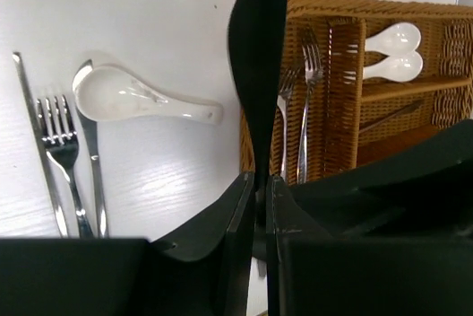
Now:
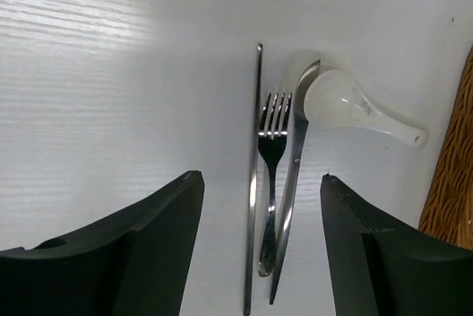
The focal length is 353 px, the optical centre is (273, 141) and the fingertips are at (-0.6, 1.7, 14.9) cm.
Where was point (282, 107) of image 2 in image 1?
[60, 110]
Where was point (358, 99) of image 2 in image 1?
[141, 89]
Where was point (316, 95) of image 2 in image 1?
[89, 93]
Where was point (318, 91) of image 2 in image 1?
[89, 88]
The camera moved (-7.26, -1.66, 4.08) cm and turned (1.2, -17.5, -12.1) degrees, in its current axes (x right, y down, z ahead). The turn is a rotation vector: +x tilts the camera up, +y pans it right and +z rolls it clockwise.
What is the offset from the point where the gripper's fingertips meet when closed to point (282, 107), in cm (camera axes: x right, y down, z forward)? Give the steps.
In image 1: (60, 110)
Lens distortion: small
Without the rotation = (60, 110) rotated by (-1.2, 17.5, 12.1) degrees = (196, 92)
Shift in x = 196 - 282 = -86 px
Pixels from centre = 196 - 273 = -77 px
Depth = (focal length × move right - pixels from centre × move ahead) / shift = (353 × (-7.26) - (-77) × 4.08) / (-86) = (-2562.78 - (-314.16)) / (-86) = -2248.62 / (-86) = 26.1 cm
Right of the camera = (x - centre x) × depth / focal length = (282 - 273) × 26.1 / 353 = 0.7 cm
Down from the camera = (y - centre y) × depth / focal length = (107 - 141) × 26.1 / 353 = -2.5 cm
From the fingertips = (right, down, depth) - fingertips = (0.7, -2.5, 26.1) - (-0.6, 1.7, 14.9) = (1.3, -4.2, 11.2) cm
Would closing now pinch that exact spot? no
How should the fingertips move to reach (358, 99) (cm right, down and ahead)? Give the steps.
In image 1: (141, 89)
Lens distortion: small
Without the rotation = (141, 89) rotated by (-1.2, 17.5, 12.1) degrees = (266, 85)
Shift in x = 266 - 358 = -92 px
Pixels from centre = 266 - 273 = -7 px
Depth = (focal length × move right - pixels from centre × move ahead) / shift = (353 × (-7.26) - (-7) × 4.08) / (-92) = (-2562.78 - (-28.56)) / (-92) = -2534.22 / (-92) = 27.5 cm
Right of the camera = (x - centre x) × depth / focal length = (358 - 273) × 27.5 / 353 = 6.6 cm
Down from the camera = (y - centre y) × depth / focal length = (99 - 141) × 27.5 / 353 = -3.3 cm
From the fingertips = (right, down, depth) - fingertips = (6.6, -3.3, 27.5) - (-0.6, 1.7, 14.9) = (7.2, -5.0, 12.6) cm
Would closing now pinch that exact spot? no
